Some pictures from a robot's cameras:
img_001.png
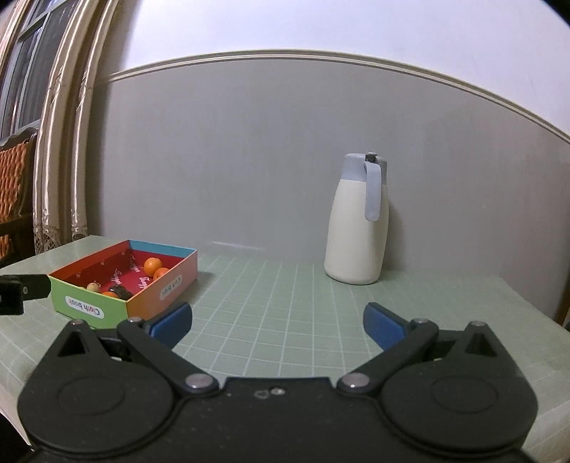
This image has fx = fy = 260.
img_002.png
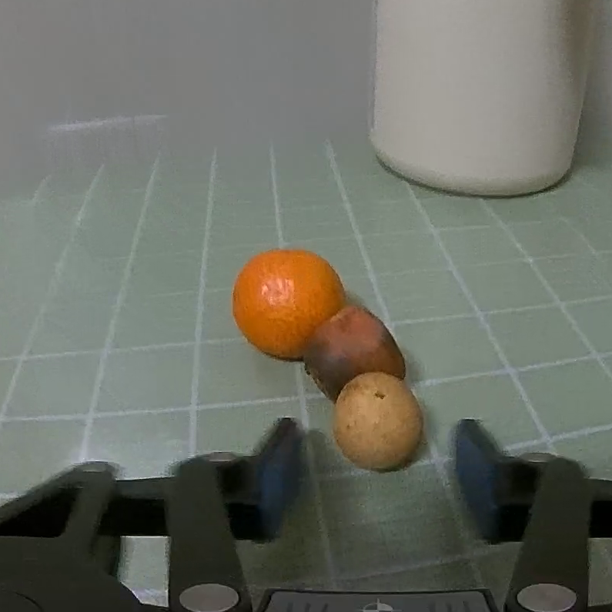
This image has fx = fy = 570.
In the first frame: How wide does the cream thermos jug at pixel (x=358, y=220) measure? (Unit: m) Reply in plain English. That'd be about 0.121m.
